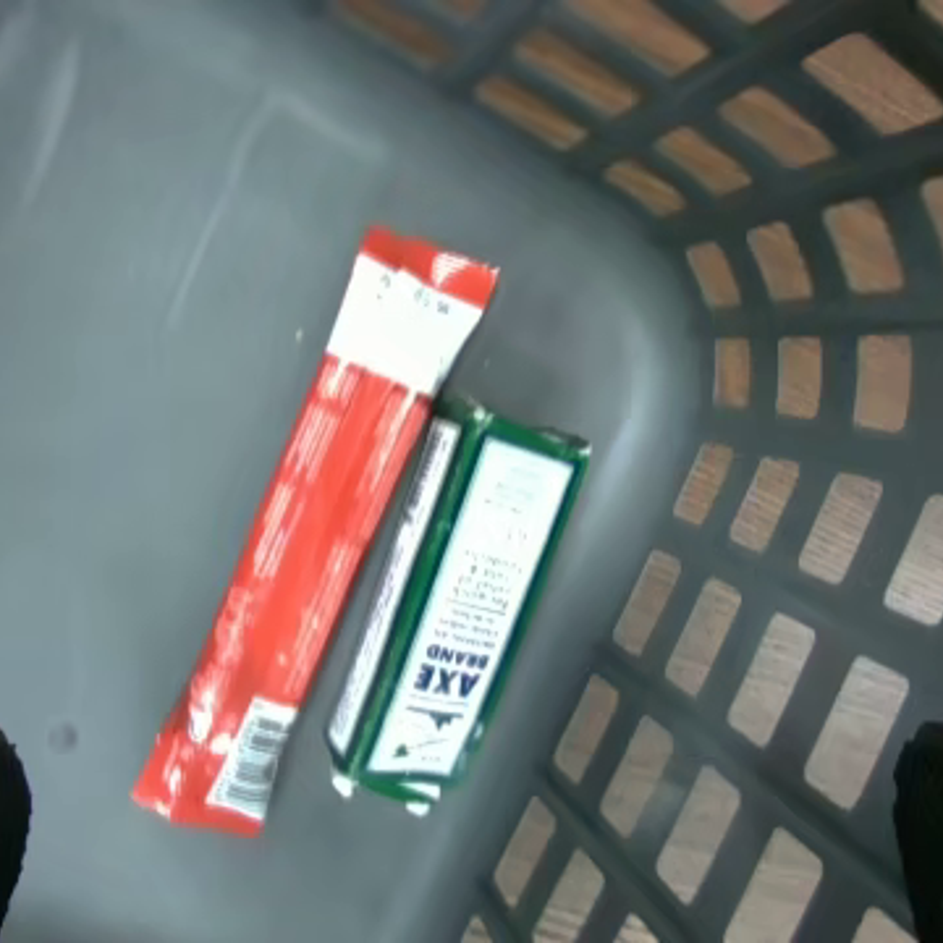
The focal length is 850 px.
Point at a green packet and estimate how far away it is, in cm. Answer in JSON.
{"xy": [501, 470], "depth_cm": 19.7}
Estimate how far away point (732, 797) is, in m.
0.17
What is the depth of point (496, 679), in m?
0.21
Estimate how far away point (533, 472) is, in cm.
19.9
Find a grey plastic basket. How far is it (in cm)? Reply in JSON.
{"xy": [902, 289], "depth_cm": 16.6}
